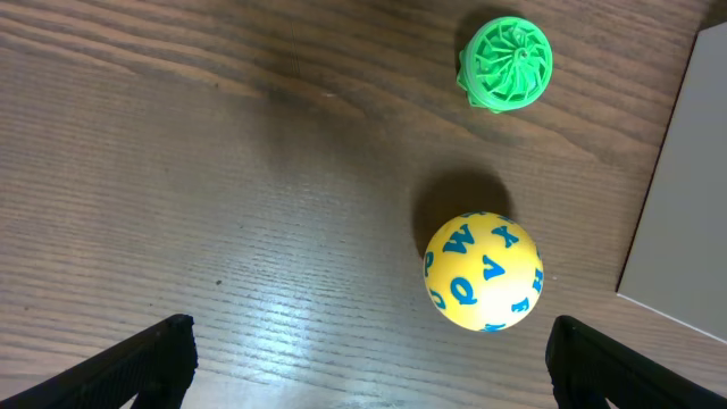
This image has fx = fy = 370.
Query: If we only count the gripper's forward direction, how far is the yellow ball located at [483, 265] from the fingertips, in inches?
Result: 3.1 in
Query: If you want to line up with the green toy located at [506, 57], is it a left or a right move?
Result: Right
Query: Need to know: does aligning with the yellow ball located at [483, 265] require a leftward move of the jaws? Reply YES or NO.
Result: NO
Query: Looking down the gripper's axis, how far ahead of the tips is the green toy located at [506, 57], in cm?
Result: 15.0 cm
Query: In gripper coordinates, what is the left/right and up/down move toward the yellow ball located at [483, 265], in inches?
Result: Right: 2.3 in / down: 1.3 in
